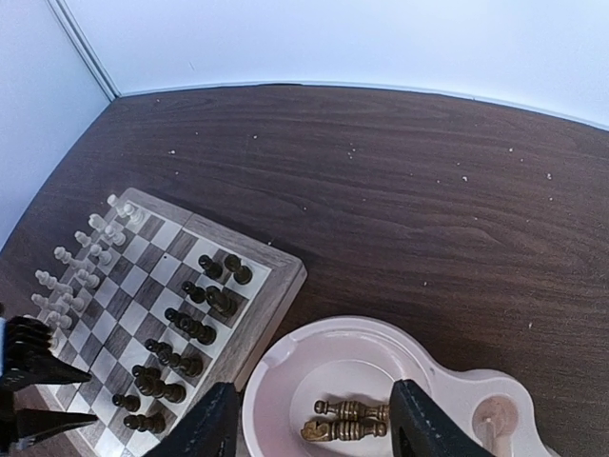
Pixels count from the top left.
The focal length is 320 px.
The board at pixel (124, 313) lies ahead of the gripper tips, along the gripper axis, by sixteen centimetres.
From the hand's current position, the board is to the left.
